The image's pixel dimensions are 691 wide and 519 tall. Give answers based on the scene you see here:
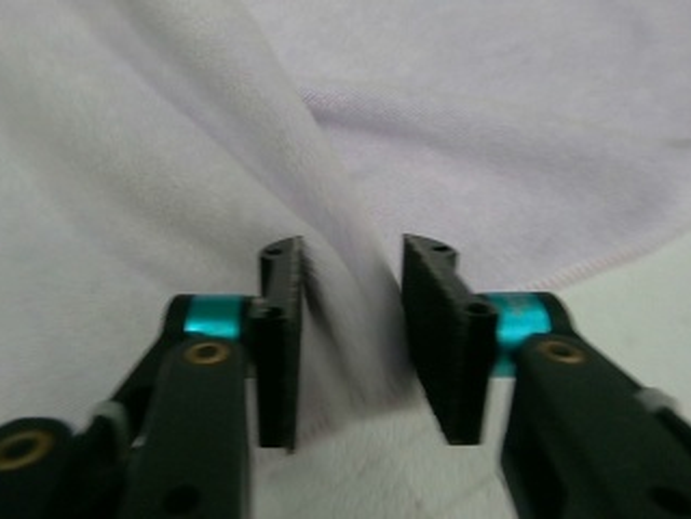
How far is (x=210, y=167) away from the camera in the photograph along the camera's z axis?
157 millimetres

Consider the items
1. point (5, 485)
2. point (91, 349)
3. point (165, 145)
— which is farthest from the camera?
point (165, 145)

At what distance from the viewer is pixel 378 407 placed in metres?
0.13

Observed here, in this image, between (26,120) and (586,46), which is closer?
(26,120)

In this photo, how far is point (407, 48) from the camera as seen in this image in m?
0.21

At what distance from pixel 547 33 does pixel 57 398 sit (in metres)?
0.25

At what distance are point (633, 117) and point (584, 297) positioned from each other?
0.292ft

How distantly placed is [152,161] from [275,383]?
0.11 metres

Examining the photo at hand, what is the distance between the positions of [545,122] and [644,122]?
4.2cm

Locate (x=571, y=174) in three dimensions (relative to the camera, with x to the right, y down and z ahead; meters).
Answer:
(0.086, -0.033, 0.188)

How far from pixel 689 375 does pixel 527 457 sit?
123mm

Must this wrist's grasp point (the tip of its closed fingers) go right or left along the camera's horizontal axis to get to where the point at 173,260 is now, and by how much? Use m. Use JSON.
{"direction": "left", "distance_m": 0.055}

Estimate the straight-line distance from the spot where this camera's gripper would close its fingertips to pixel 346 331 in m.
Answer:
0.02

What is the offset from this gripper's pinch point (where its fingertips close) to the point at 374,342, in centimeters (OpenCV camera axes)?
(0.9, 1.6, 1.4)

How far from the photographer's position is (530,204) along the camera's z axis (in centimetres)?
18.1

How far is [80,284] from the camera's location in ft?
0.48

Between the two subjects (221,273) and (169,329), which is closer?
(169,329)

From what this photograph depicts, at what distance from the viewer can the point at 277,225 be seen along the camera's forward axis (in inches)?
5.67

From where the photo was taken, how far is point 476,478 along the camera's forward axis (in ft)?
0.45

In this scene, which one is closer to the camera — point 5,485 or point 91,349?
point 5,485

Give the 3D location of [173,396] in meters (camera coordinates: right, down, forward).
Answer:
(-0.022, 0.018, 0.059)

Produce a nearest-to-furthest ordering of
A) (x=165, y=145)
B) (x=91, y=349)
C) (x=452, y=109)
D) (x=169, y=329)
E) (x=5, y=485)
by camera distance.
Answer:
(x=5, y=485), (x=169, y=329), (x=91, y=349), (x=165, y=145), (x=452, y=109)

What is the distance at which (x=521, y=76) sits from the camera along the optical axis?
0.21 m

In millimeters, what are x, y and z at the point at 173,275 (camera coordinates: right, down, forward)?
(-56, 5, 148)

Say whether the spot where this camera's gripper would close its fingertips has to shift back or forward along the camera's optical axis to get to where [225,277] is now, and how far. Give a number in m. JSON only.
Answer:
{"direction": "forward", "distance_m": 0.033}

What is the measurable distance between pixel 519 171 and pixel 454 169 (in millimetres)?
25

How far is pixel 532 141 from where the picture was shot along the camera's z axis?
194 millimetres
